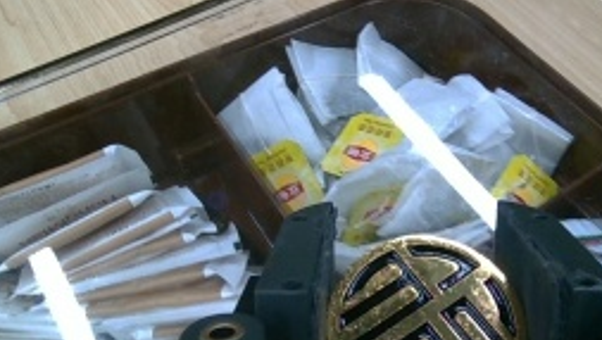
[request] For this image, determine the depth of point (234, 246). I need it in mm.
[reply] approximately 194 millimeters
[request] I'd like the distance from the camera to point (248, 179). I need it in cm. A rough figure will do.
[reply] approximately 20 centimeters
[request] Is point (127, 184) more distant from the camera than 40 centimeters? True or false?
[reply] false
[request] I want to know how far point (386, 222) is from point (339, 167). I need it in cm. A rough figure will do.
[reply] approximately 3 centimeters
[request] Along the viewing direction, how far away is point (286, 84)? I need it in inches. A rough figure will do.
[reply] approximately 9 inches
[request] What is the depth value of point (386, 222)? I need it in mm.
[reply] approximately 190 millimeters
